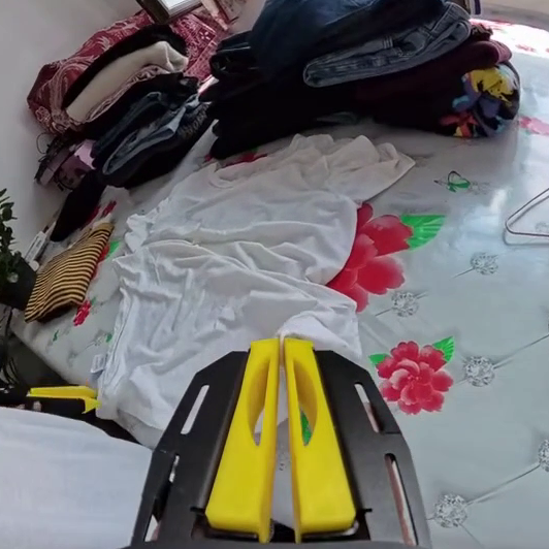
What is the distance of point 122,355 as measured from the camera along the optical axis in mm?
394

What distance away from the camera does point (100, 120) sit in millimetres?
631

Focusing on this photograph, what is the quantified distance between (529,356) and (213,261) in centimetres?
38.1

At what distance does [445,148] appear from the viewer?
0.383 metres

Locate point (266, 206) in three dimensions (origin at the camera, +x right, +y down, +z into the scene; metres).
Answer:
(-0.012, -0.106, 0.456)

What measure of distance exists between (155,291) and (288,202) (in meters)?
0.242

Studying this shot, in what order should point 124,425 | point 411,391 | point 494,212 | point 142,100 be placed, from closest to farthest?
point 411,391, point 494,212, point 124,425, point 142,100

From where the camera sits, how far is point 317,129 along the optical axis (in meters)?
0.540

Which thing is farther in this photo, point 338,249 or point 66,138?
point 66,138

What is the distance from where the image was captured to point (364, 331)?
0.909ft

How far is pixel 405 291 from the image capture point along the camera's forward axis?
0.282 m

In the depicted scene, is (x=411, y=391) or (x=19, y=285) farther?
(x=19, y=285)

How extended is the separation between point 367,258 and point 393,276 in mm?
39

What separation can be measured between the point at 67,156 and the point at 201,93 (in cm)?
79.4

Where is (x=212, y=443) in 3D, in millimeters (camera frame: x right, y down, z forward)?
(-17, 43, 66)

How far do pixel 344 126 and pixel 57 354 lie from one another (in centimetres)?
75.9

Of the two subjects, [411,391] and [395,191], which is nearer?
[411,391]

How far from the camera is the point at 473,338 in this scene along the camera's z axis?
0.227 metres

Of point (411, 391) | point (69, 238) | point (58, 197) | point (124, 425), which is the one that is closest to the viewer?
point (411, 391)

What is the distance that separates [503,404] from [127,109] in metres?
0.874

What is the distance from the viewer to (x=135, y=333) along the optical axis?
1.344 feet

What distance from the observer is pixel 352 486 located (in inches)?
2.12

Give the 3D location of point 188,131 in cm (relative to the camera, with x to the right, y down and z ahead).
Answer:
(-21.1, -37.2, 69.7)
